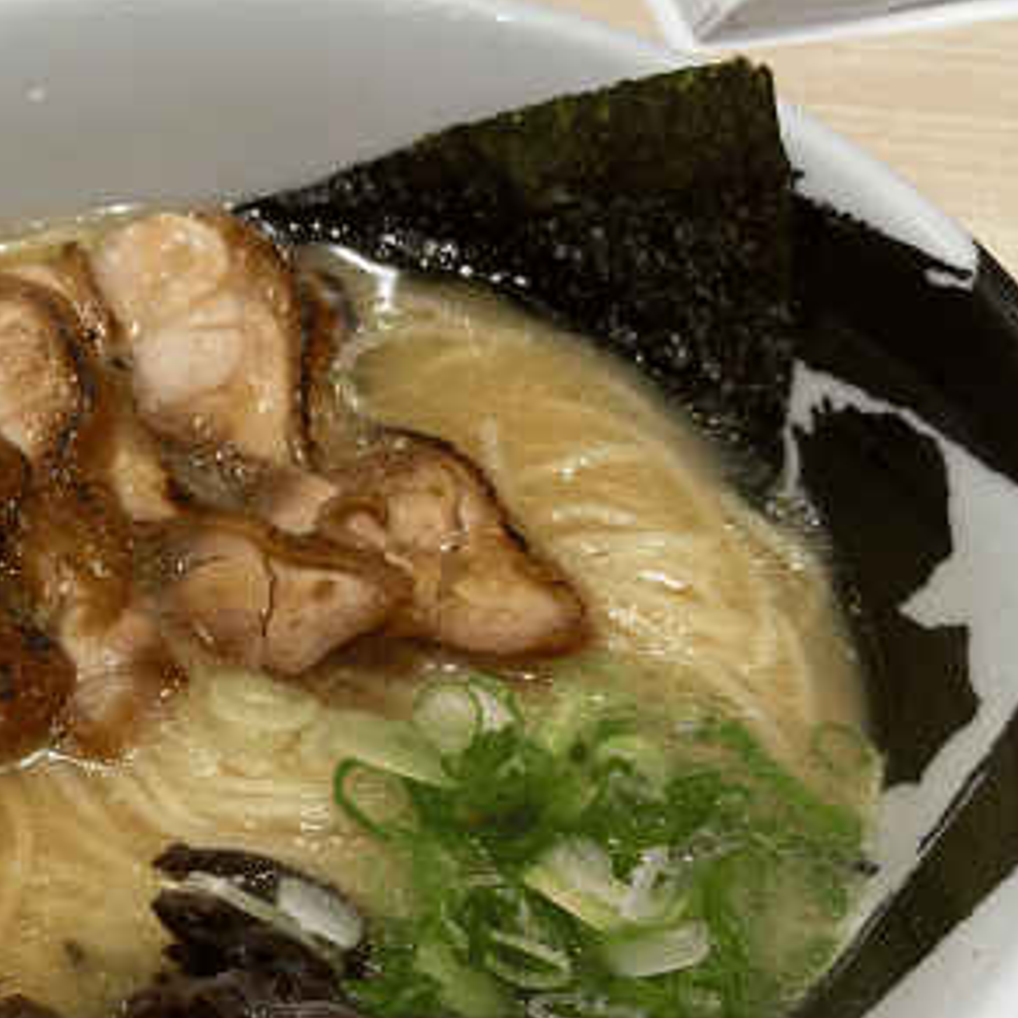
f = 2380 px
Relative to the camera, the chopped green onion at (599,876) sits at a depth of 10 inches.
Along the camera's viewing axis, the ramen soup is 11 inches out.
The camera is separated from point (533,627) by 11 inches.
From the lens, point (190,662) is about 11 inches away.
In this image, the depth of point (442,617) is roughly 11 inches.
